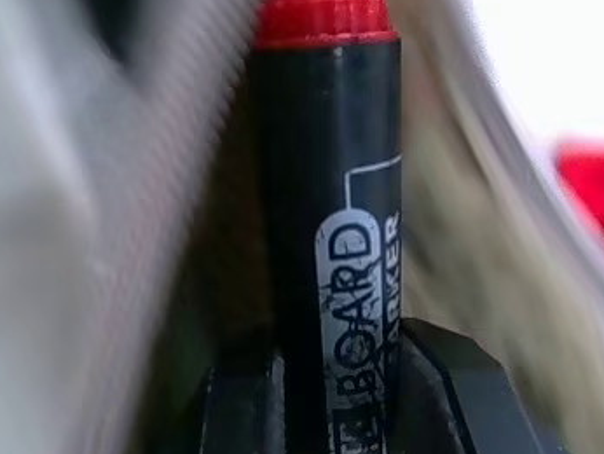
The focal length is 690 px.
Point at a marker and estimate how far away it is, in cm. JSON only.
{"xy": [323, 68], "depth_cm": 7.9}
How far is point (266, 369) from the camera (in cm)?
8.3
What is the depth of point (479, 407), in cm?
7.2
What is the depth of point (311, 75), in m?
0.08
